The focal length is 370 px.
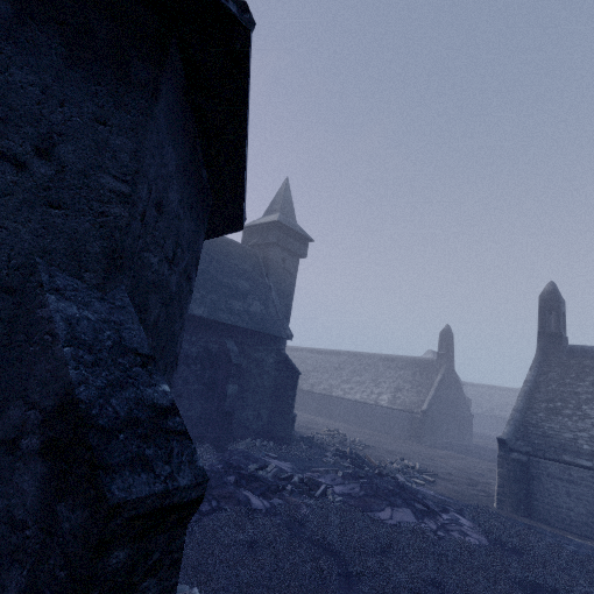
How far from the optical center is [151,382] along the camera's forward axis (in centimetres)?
233

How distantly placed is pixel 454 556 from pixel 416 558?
1951 millimetres

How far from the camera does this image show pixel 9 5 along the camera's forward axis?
217 cm

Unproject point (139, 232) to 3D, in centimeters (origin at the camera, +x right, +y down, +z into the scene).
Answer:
(-132, -54, 301)

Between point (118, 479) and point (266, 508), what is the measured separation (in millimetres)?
12856

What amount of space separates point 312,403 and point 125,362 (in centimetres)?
4786

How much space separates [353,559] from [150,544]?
994cm

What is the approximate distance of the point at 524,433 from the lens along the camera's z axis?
19.9m

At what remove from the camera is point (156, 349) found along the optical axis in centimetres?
423

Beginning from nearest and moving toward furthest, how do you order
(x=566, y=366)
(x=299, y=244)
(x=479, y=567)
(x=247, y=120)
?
(x=247, y=120) → (x=479, y=567) → (x=566, y=366) → (x=299, y=244)

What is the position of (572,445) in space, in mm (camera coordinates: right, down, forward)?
(12758, 6902, 18564)

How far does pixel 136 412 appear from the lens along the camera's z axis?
2.06 meters

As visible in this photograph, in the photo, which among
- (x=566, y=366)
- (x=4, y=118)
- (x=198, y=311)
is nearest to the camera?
(x=4, y=118)

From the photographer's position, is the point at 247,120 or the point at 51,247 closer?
the point at 51,247

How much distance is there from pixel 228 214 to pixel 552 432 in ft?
67.9

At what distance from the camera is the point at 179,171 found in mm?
3919

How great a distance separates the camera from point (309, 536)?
37.0 ft

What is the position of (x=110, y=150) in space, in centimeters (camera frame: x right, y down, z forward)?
(-137, -107, 260)

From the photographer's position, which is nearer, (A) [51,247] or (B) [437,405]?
(A) [51,247]

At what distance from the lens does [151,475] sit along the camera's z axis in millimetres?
1858

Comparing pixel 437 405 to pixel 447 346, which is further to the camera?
pixel 447 346

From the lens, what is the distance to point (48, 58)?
232 cm

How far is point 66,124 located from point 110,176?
1.35ft
